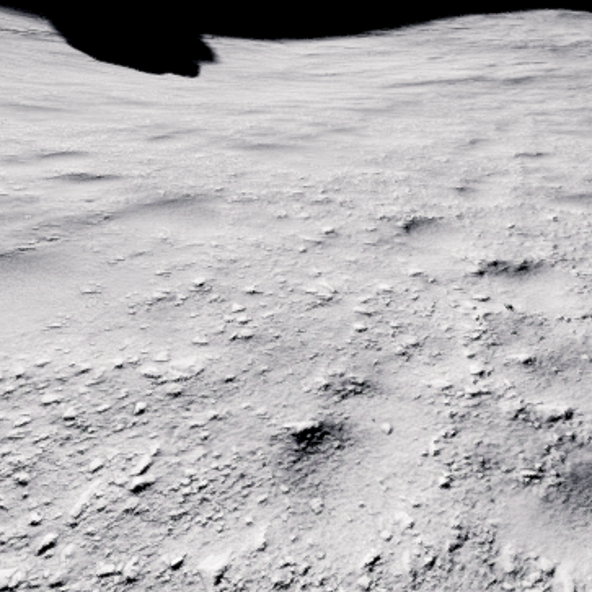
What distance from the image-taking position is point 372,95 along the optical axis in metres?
12.4

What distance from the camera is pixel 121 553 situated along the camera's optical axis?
1.92 m

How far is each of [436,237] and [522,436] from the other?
2375 millimetres

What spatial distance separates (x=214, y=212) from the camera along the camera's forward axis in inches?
183

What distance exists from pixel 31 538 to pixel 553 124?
10.2m

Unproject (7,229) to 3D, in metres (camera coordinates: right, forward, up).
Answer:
(-2.08, 4.16, 0.52)

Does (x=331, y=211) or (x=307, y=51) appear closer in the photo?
(x=331, y=211)

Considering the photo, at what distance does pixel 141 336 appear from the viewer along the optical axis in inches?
118

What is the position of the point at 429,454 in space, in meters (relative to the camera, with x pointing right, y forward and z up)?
(0.58, 2.25, -0.66)

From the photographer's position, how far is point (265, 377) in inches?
107

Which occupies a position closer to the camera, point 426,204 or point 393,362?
point 393,362

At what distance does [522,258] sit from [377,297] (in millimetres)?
1449

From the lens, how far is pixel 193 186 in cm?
531

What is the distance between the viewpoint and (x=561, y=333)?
9.98 feet

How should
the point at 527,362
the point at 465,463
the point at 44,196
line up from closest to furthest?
the point at 465,463 → the point at 527,362 → the point at 44,196

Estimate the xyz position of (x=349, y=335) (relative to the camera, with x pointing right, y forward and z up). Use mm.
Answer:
(326, 3049, -214)

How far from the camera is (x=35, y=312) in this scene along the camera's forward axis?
3.18 m

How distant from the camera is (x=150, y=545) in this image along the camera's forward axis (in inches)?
76.3

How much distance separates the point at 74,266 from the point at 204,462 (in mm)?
1989

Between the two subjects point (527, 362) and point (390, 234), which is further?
point (390, 234)

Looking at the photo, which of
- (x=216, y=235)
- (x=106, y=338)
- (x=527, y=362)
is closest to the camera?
(x=527, y=362)

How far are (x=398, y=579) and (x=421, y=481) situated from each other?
40 cm

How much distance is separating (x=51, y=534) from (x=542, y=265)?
11.5 ft
